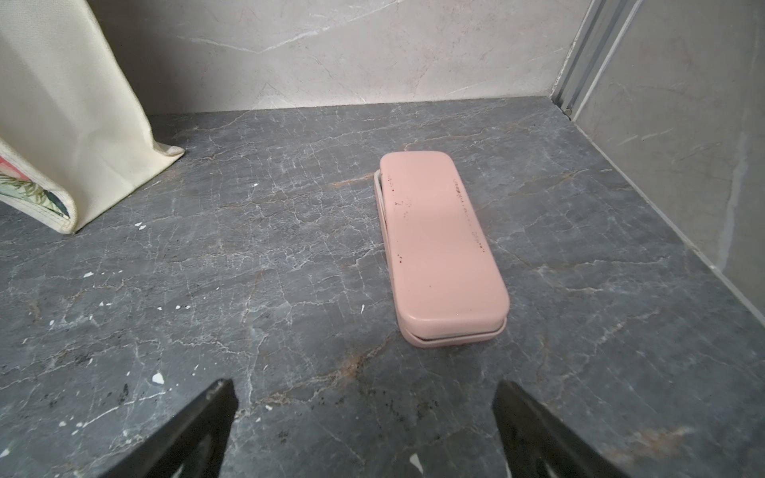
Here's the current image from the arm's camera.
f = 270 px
### Determine the vertical component, in the gripper camera image, of the bag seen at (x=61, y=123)'s offset from the gripper's pointing line. I need it in millimeters.
68 millimetres up.

### Is the gripper's aim off the closed pink oblong case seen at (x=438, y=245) by no more than 30 millimetres? Yes or no?
No.

### so is the bag left of the tool tip or what
Yes or no?
Yes.

